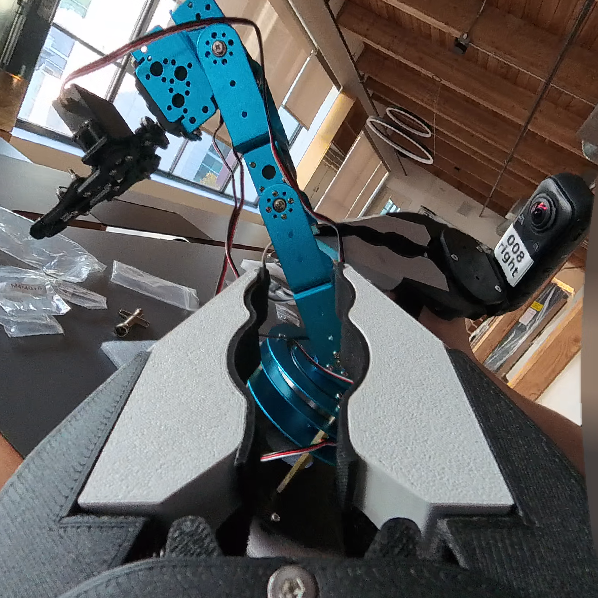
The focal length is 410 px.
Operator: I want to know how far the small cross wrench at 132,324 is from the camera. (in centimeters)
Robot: 34 centimeters
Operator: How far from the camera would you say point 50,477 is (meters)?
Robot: 0.07 meters
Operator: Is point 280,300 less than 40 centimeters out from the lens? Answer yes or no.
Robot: no
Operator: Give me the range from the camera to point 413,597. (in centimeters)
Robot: 5 centimeters
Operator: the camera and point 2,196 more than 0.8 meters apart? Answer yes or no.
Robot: no
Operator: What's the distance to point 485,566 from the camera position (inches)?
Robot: 2 inches
